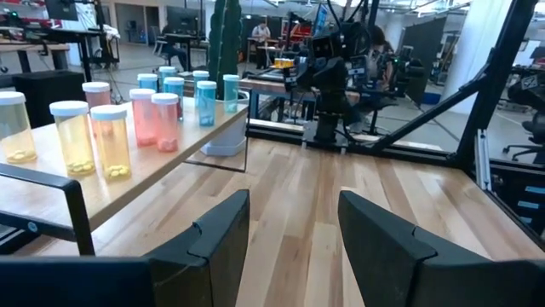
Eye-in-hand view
Input: From the image, estimate how long the pink bottle at pixel x=163, y=99 really is. No need to be exact. Answer in a sentence.
Output: It's 0.06 meters long.
Input: How far back from the lens is the pink bottle at pixel x=163, y=99? No need to be exact. Tell me briefly.
Output: Around 0.28 meters.
Input: I need the width of the pink bottle at pixel x=163, y=99. No need to be exact. Answer in a sentence.
Output: I'd estimate 0.02 meters.
Input: How much is the distance from the small bottle at pixel x=69, y=111 to the pink bottle at pixel x=163, y=99? No need to be exact. Answer in a sentence.
Output: It comes to 0.08 meters.
Input: Say the depth of the small bottle at pixel x=69, y=111. No need to be exact. Tell me briefly.
Output: Maybe 0.22 meters.
